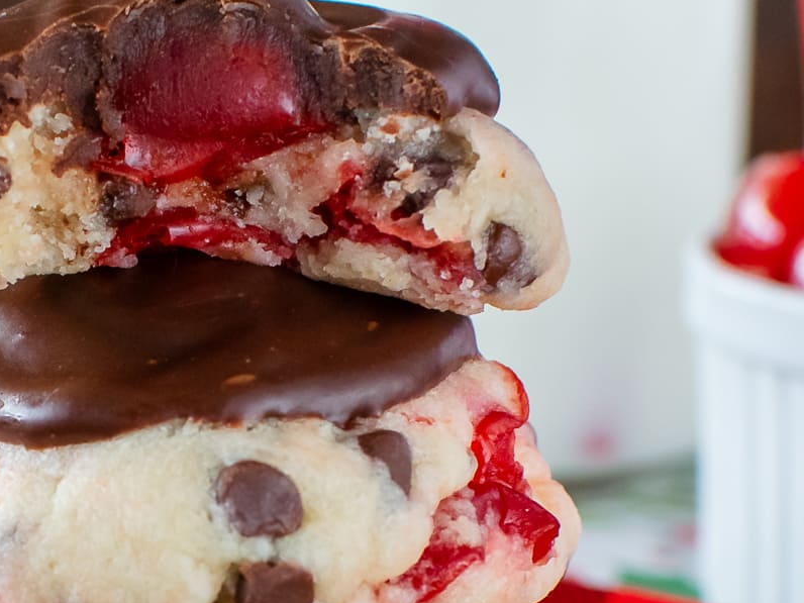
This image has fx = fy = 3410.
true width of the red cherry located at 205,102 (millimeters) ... 15
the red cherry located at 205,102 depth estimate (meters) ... 0.293
